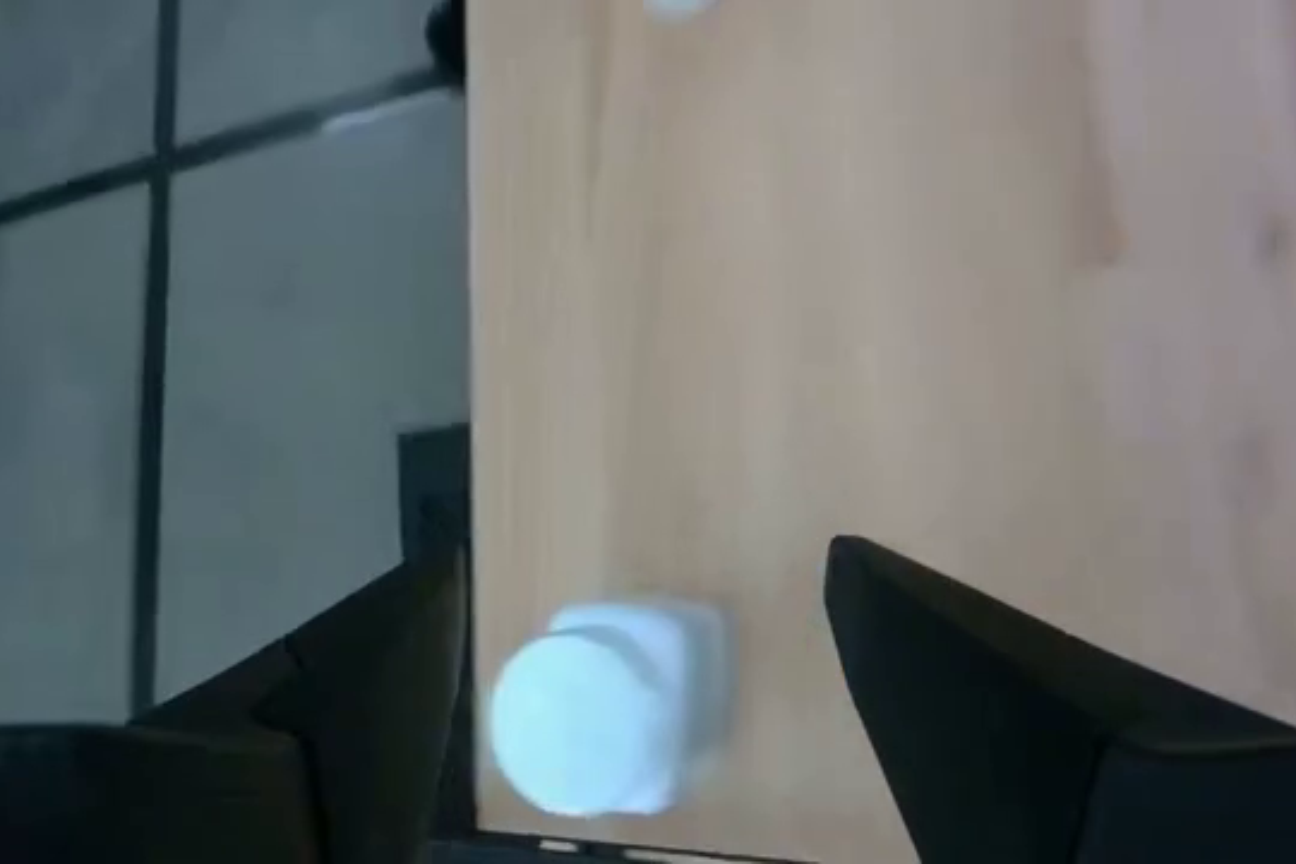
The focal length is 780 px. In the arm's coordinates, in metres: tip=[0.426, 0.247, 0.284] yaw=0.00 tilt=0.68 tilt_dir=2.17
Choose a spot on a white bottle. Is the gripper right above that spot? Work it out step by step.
White bottle: pixel (606, 721)
Spot straight below the gripper: (799, 584)
Error right in the picture ≈ -0.030 m
Error up in the picture ≈ -0.029 m
Picture right, in the arm's axes = (cos(yaw), sin(yaw)) = (cos(0.00), sin(0.00)) = (1.000, 0.000)
Picture up, in the arm's axes = (-sin(yaw), cos(yaw)) = (0.000, 1.000)
Move = error right × picture right + error up × picture up = -0.030 × (1.000, 0.000) + (-0.029) × (0.000, 1.000) = (-0.030, -0.029) m
Target = tip + move = (0.426, 0.247) + (-0.030, -0.029) = (0.396, 0.218) m
Distance to move = √((-0.030)² + (-0.029)²) = 0.042 m
Lined up (within 0.02 m)? 0.042 ≥ 0.02, so no
